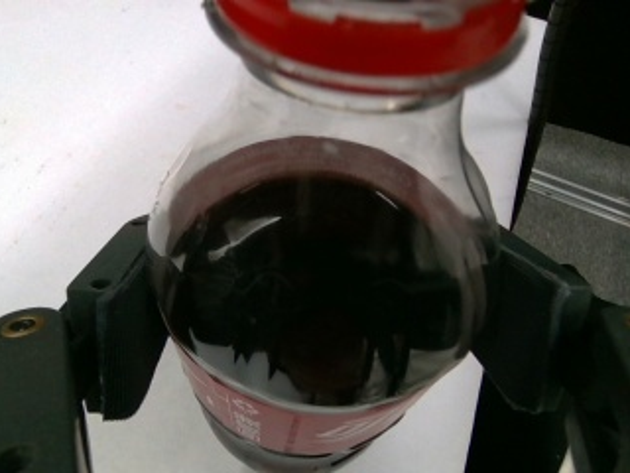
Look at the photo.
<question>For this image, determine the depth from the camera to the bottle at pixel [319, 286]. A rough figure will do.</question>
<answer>~68 mm</answer>
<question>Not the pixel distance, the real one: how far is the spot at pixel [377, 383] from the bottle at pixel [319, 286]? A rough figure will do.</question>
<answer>~21 mm</answer>
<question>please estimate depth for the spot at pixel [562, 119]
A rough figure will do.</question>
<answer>~1112 mm</answer>
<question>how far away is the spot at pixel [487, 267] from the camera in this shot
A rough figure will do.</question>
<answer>~82 mm</answer>
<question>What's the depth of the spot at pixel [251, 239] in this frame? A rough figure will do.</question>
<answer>~67 mm</answer>
